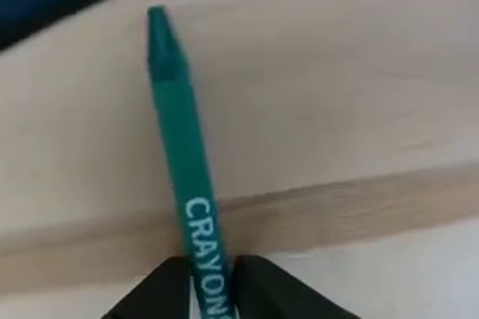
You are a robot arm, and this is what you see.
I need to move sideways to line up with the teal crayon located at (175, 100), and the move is 10 millimetres left.
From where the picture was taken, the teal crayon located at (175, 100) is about 89 millimetres away.
